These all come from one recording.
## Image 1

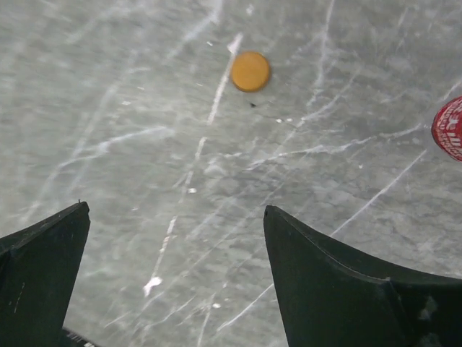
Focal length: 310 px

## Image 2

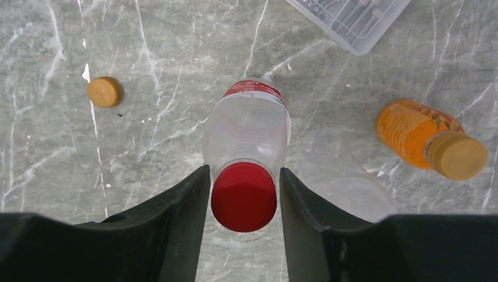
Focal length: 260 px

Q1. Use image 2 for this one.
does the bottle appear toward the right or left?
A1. Right

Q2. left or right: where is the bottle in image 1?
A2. Right

